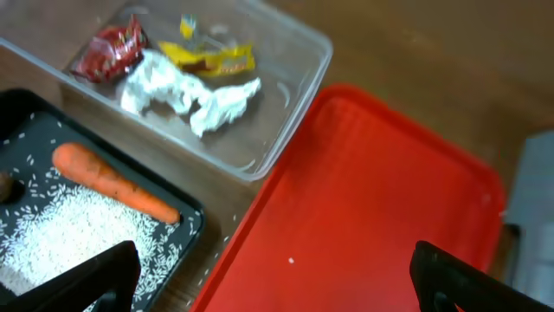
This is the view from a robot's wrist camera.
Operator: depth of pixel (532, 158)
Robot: 408 mm
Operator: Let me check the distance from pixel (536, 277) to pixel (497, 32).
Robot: 412 mm
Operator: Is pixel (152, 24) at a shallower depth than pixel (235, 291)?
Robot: no
